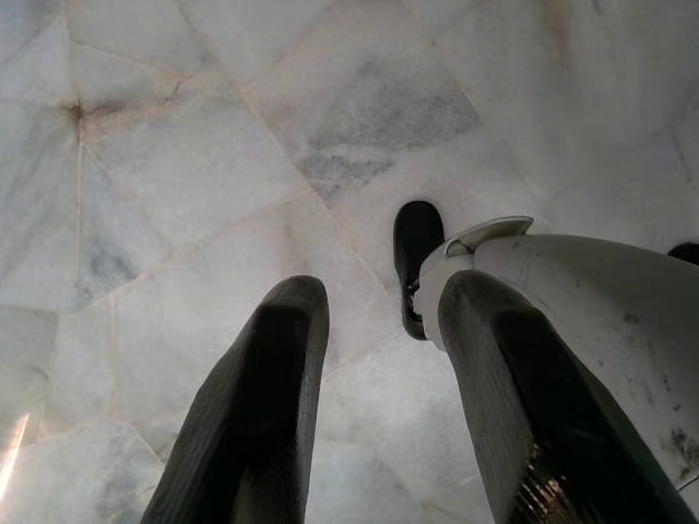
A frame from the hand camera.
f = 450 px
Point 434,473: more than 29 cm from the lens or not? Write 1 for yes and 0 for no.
1

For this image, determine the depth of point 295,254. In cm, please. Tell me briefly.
67.3 cm or so.

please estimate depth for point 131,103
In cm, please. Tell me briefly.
Its depth is about 66.9 cm.

